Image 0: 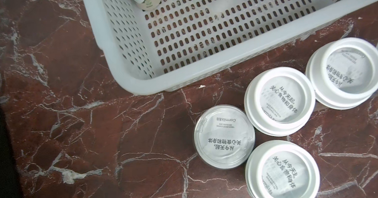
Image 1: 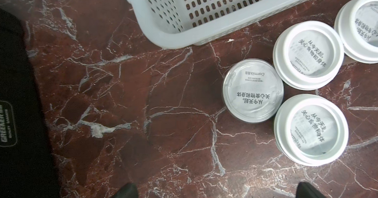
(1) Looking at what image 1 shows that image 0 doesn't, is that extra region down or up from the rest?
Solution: down
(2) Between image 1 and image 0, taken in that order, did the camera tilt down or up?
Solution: up
